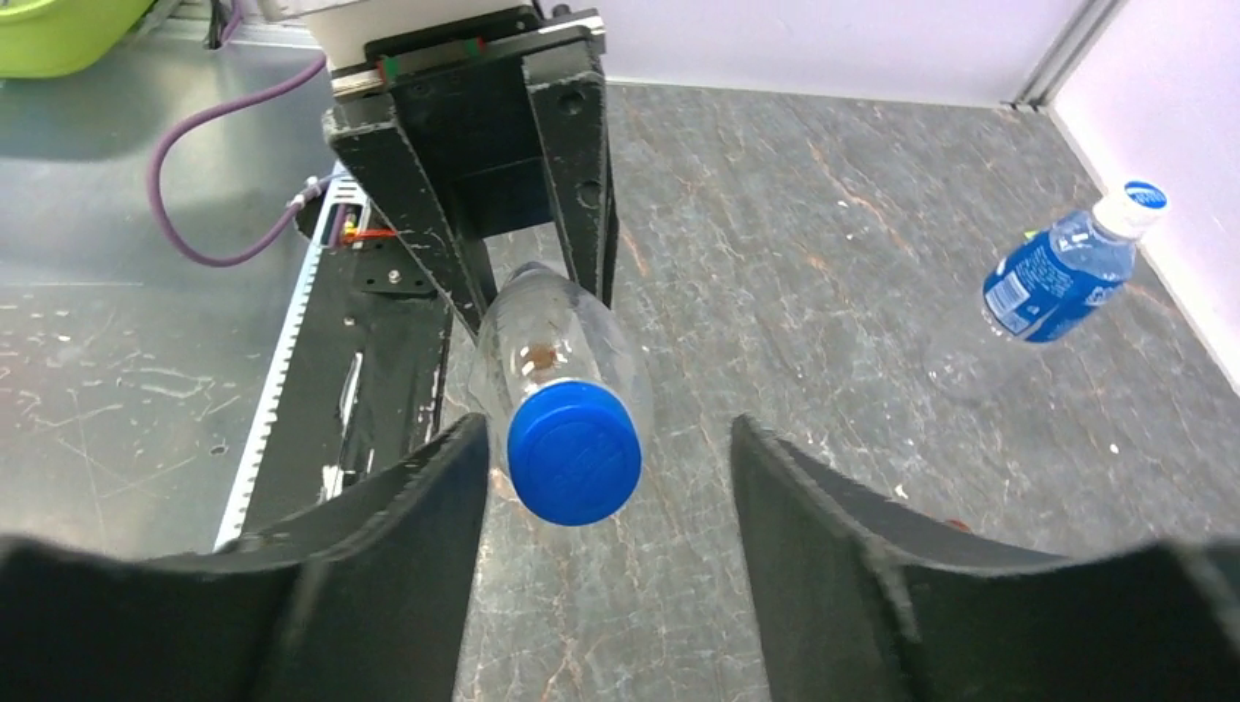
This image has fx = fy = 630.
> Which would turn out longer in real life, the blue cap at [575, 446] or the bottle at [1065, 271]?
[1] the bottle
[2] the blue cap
1
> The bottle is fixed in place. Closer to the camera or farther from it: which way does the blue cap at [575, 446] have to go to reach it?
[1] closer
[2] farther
2
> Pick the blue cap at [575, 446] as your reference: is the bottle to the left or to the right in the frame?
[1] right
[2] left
1
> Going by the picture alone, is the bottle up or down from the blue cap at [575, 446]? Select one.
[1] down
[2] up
2
